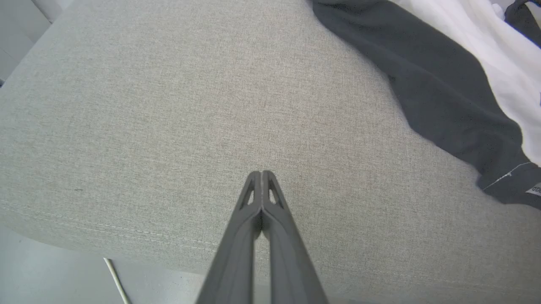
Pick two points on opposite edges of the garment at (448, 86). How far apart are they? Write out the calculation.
Real size ≈ 8.8 cm
Endpoints: (408, 122), (478, 61)
Size in the image = √((478 − 408)² + (122 − 61)²) = 93 px
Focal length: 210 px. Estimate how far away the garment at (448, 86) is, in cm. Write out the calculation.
Depth = focal length × real size / size in the image = 210 × 8.8 / 93 = 19.9 cm
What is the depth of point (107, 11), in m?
0.265
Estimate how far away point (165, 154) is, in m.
0.199
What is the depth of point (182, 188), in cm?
19.2
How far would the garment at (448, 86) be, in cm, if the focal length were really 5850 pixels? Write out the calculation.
Depth = focal length × real size / size in the image = 5850 × 8.8 / 93 = 553.5 cm
